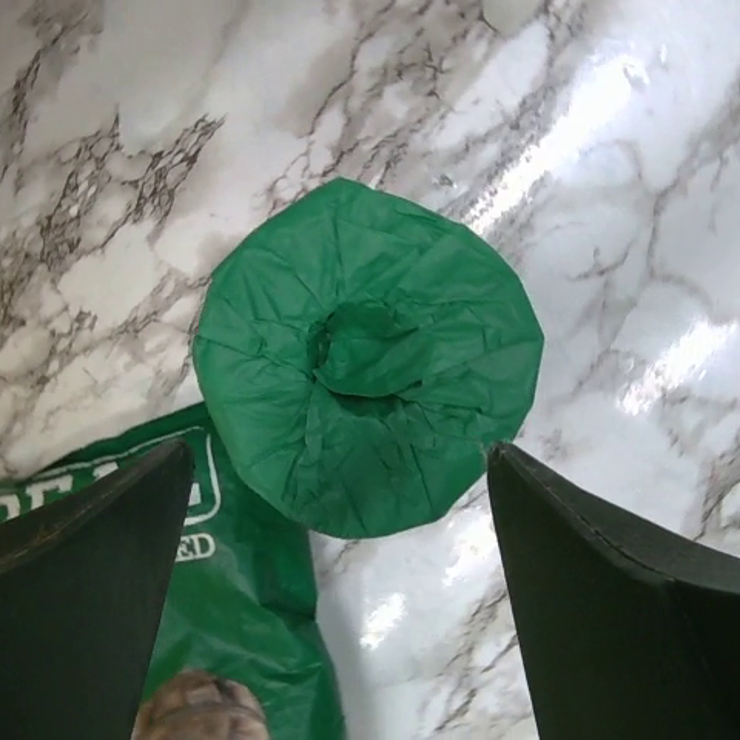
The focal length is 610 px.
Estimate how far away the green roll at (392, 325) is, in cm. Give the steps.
Real span ≈ 10.7 cm
Endpoints: (245, 480), (477, 236)
Span in the image = √((477 - 245)² + (480 - 236)²) = 337 px
Distance = focal length × real span / span in the image = 610 × 10.7 / 337 = 19.4 cm
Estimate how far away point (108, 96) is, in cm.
31.2
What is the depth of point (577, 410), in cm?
29.4
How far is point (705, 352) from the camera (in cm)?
28.5
